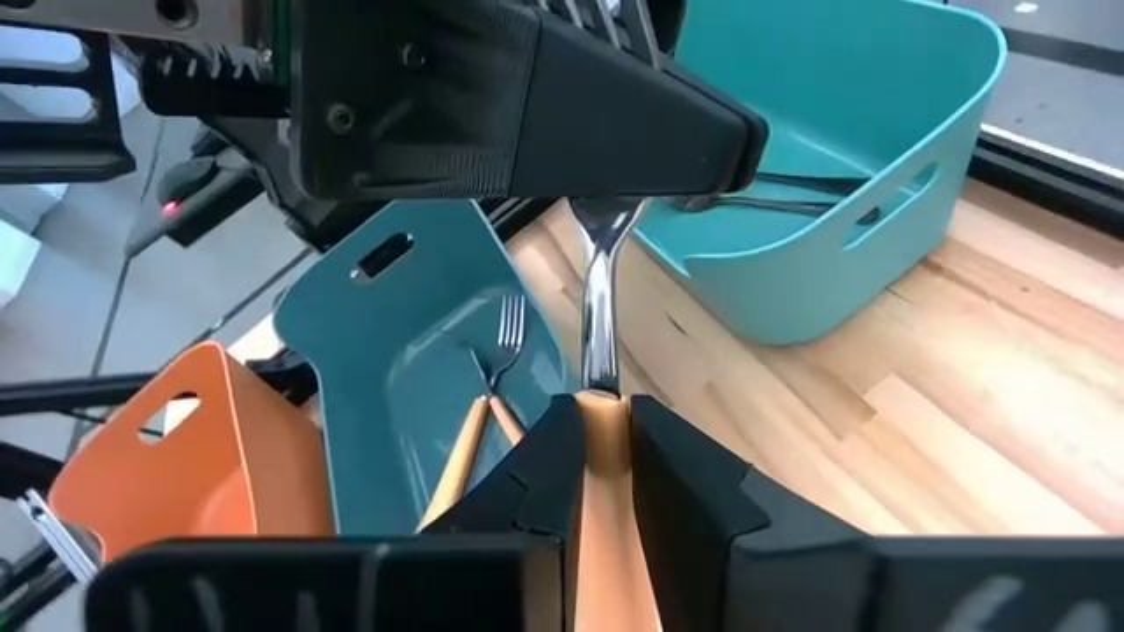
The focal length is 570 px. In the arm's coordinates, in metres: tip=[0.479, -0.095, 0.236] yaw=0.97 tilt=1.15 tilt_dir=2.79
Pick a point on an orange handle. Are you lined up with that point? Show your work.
Orange handle: pixel (603, 460)
Going straight down, the gripper lands at: (611, 415)
Error right in the image ≈ 0.000 m
Error up in the image ≈ -0.011 m
Image right, in the arm's axes = (cos(yaw), sin(yaw)) = (cos(0.97), sin(0.97)) = (0.565, 0.825)
Image up, in the arm's axes = (-sin(yaw), cos(yaw)) = (-0.825, 0.565)
Move = error right * image right + error up * image up = 0.000 * (0.565, 0.825) + (-0.011) * (-0.825, 0.565) = (0.009, -0.006) m
Goal = tip + move = (0.479, -0.095) + (0.009, -0.006) = (0.488, -0.101) m
Length of the move = sqrt(0.009^2 + (-0.006)^2) = 0.011 m
Lined up (within 0.02 m)? 0.011 < 0.02, so yes
